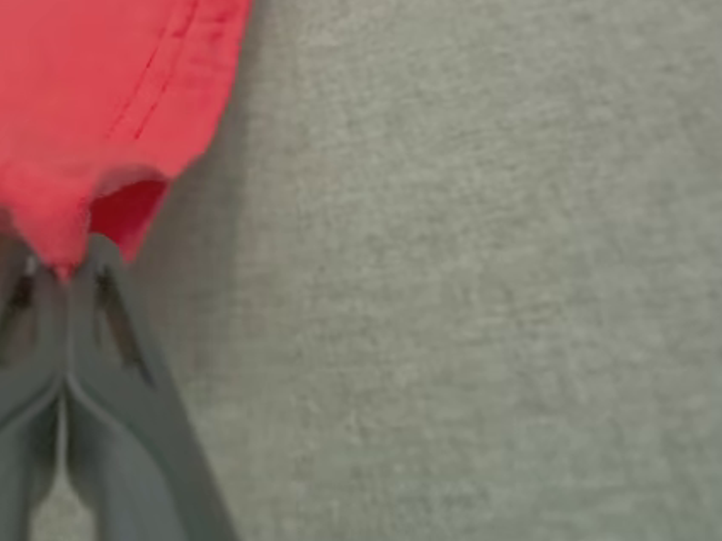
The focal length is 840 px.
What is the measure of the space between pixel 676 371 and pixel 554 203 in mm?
34

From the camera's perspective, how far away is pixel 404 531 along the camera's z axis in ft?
0.43

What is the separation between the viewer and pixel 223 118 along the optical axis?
18.3 cm

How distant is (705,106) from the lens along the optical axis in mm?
168

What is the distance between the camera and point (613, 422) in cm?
13.8

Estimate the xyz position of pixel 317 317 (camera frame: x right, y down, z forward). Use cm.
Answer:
(-0.8, 0.8, 15.2)

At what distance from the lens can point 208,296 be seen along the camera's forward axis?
15.6 centimetres

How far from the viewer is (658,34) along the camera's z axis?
179mm

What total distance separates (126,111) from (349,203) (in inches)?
1.93

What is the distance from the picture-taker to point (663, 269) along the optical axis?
0.15 m

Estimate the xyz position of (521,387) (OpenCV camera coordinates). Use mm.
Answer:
(23, 17, 141)

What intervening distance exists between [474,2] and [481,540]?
0.11m

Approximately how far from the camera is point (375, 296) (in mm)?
153

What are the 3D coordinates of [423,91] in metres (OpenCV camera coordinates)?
(0.012, -0.037, 0.179)

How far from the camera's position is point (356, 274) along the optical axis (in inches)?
6.13
